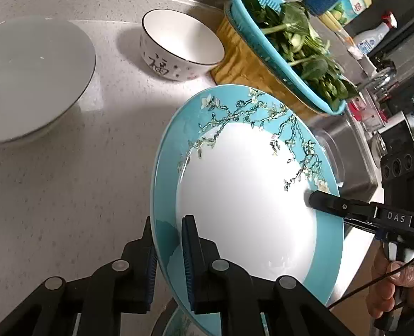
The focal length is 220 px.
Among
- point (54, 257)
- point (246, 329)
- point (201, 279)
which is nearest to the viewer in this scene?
point (246, 329)

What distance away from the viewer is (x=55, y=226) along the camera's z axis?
156mm

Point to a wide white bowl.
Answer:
(13, 81)

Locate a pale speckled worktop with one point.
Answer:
[42, 188]

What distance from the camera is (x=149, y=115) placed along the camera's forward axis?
259 millimetres

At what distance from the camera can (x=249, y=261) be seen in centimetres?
16.6

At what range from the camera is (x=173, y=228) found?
122 mm

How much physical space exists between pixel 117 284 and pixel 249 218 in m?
0.14

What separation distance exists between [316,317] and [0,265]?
0.739 ft

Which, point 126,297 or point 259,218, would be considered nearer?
point 126,297

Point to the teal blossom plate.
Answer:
(248, 202)

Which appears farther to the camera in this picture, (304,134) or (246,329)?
(304,134)

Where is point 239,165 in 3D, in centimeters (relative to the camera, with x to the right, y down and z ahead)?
(2.9, -0.2, 19.4)

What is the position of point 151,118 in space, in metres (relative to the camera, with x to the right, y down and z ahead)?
(-0.068, -0.061, 0.258)

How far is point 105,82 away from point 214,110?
16.1 cm

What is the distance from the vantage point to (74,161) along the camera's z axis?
0.19 metres

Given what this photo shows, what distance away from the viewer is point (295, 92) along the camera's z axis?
27.4cm

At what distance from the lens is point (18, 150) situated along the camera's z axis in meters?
0.15

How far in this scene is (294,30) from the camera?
252 mm

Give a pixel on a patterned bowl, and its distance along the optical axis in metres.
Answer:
(181,46), 0.319 metres
